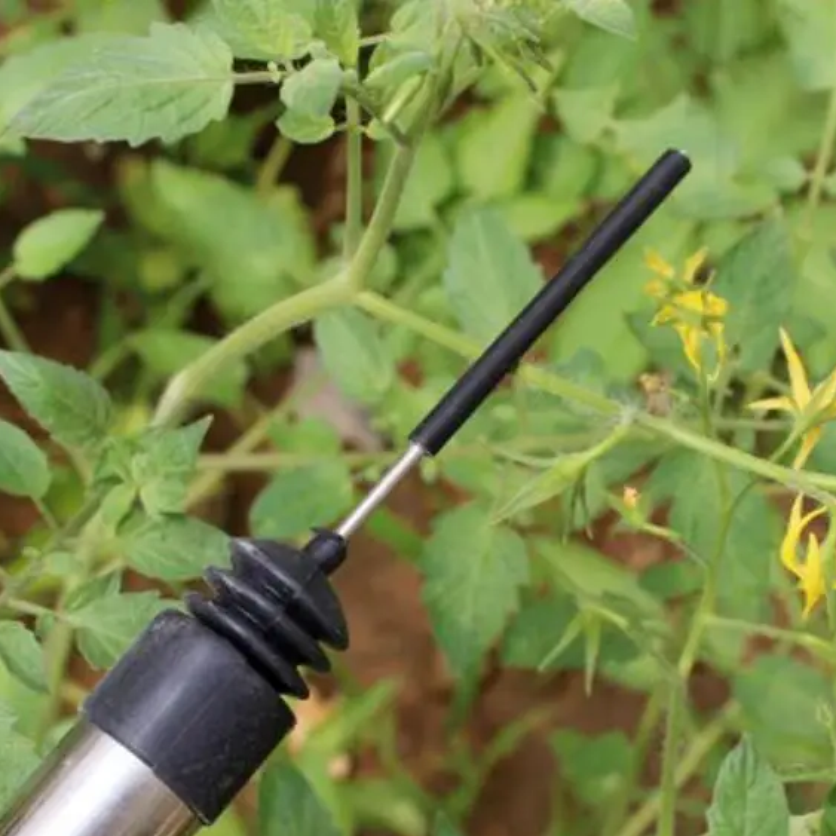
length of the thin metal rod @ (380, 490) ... 2cm
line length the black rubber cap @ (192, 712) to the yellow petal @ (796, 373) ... 10cm
